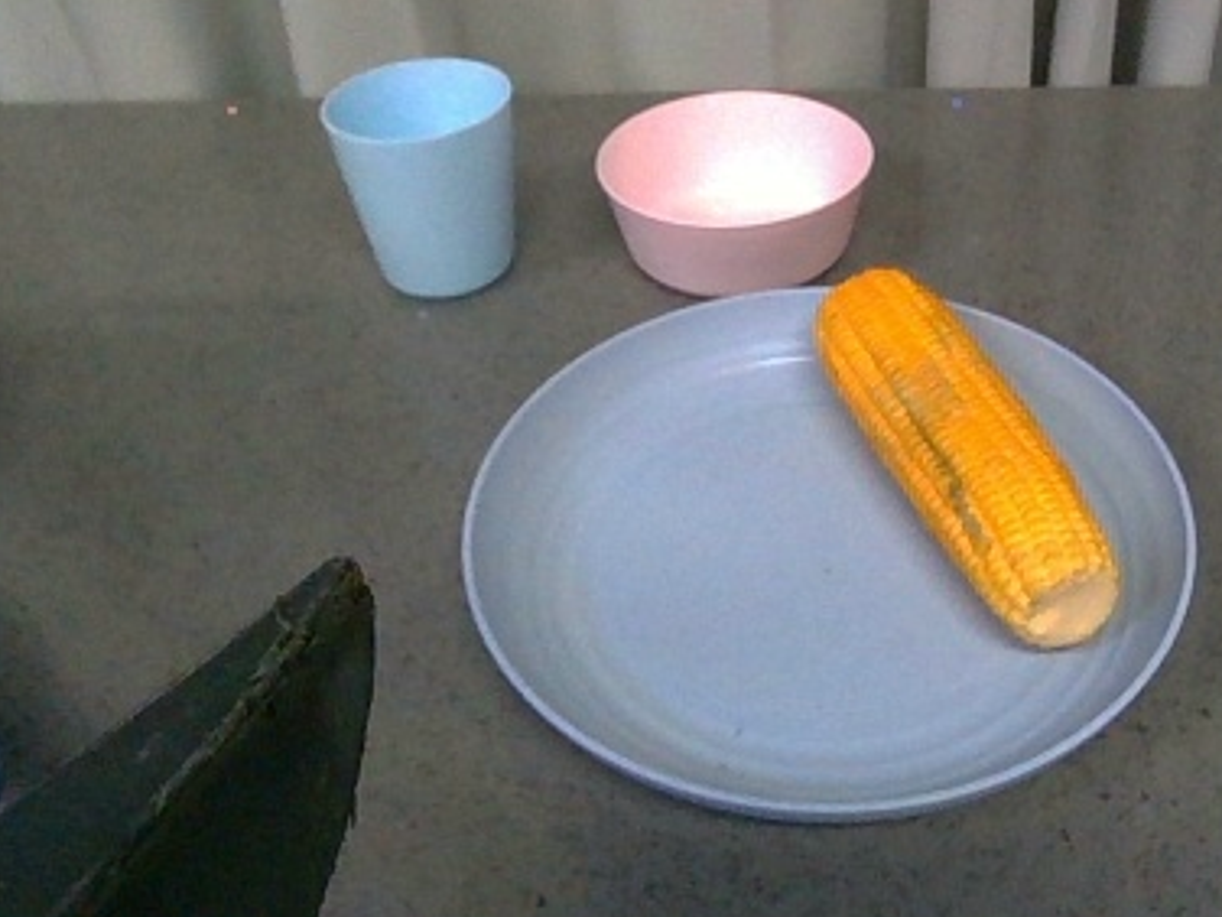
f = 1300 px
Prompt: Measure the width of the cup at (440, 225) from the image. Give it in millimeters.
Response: approximately 65 mm

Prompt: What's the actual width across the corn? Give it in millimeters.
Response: approximately 46 mm

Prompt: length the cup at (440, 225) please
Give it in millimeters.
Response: approximately 101 mm

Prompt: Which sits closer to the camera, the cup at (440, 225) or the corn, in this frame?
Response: the corn

